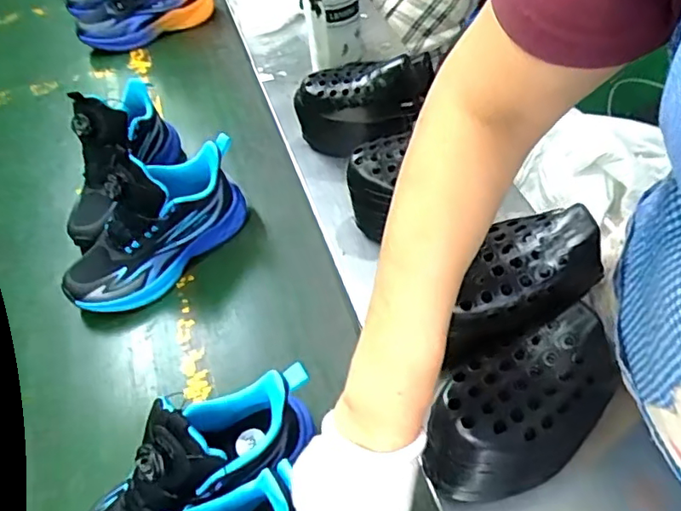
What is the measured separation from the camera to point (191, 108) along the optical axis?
1.068 metres

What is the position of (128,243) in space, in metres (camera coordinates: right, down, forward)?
(-0.236, -0.014, 0.631)

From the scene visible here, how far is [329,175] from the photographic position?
747mm

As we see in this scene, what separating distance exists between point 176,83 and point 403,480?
3.003 ft

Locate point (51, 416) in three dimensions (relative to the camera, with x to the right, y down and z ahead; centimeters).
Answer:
(-30.1, 16.7, 59.1)

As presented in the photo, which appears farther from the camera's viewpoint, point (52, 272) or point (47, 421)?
point (52, 272)

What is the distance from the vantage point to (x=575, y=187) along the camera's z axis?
1.012 metres

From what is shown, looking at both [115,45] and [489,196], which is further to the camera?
[115,45]

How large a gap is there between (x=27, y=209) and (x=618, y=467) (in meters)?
0.794

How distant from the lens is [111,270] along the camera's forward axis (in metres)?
0.638

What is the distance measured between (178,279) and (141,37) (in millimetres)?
641

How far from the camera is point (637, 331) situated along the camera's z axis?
0.375 metres

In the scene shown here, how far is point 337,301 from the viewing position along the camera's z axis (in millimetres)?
653

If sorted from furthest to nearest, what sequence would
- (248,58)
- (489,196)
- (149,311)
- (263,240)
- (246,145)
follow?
(248,58) → (246,145) → (263,240) → (149,311) → (489,196)

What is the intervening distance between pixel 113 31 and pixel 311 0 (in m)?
0.528

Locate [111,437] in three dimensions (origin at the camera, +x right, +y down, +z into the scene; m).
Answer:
(-0.231, 0.183, 0.572)

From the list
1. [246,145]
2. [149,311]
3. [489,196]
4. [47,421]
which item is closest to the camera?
[489,196]

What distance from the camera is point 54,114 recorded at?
97.8 centimetres

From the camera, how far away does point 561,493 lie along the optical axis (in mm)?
470

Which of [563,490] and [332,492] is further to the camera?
[563,490]

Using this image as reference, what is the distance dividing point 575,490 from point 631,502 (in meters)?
0.044

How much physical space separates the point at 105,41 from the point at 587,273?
100.8cm

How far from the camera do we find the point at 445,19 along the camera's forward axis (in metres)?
1.232
